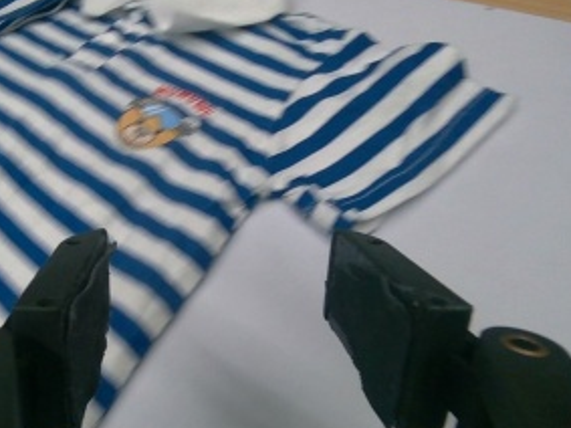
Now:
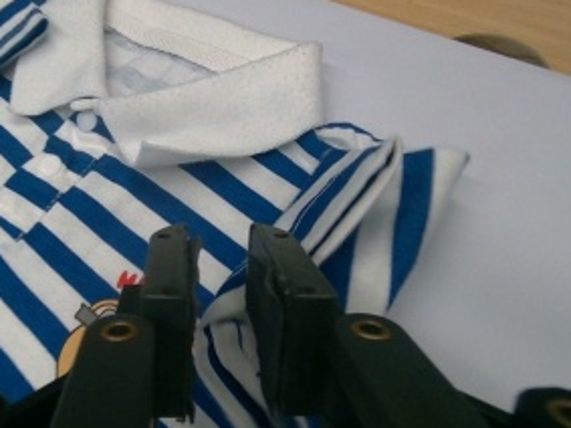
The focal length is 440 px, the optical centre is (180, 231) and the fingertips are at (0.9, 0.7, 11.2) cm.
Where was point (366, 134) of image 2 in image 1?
[315, 17]
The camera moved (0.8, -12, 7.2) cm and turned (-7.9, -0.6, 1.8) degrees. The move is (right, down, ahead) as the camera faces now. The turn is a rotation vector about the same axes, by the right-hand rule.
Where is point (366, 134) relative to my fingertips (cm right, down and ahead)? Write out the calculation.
In image 1: (315, 17)
Lens distortion: small
Without the rotation = (315, 17) rotated by (7.9, 0.6, -1.8) degrees = (323, -70)
Disparity in y = -70 - 134 = -204 px
Pixels from centre = -70 - 231 = -301 px
Depth = (focal length * move down - pixels from centre * move ahead) / disparity = (440 * (-12) - (-301) * 7.2) / (-204) = (-5280 - (-2167.2)) / (-204) = -3112.8 / (-204) = 15.3 cm
Right of the camera = (x - centre x) * depth / focal length = (366 - 180) * 15.3 / 440 = 6.5 cm
Down from the camera = (y - centre y) * depth / focal length = (134 - 231) * 15.3 / 440 = -3.4 cm
From the fingertips = (right, down, depth) - fingertips = (6.5, -3.4, 15.3) - (0.9, 0.7, 11.2) = (5.6, -4.1, 4.1) cm
Between the fingers? no
